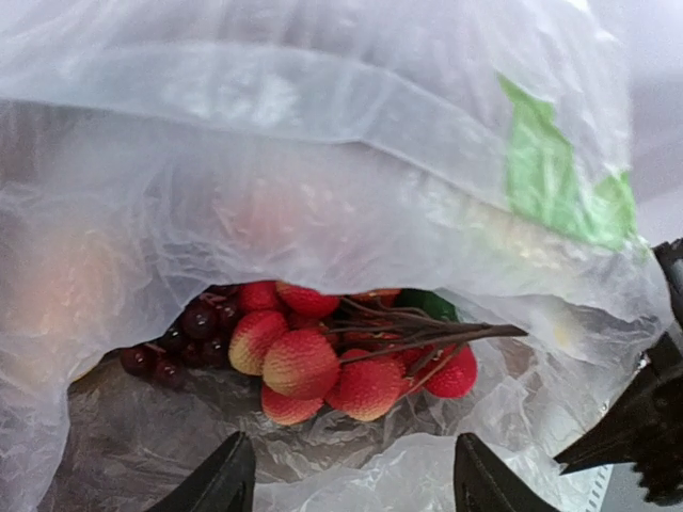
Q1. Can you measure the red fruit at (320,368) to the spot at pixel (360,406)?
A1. Roughly 3.0 cm.

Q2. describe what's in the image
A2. A translucent white plastic bag with a green patch is open to show a bunch of bumpy red fruit on brown stems and some dark grapes, with black gripper fingers at the bottom edge.

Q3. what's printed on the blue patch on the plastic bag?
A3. The patch is green, not blue.

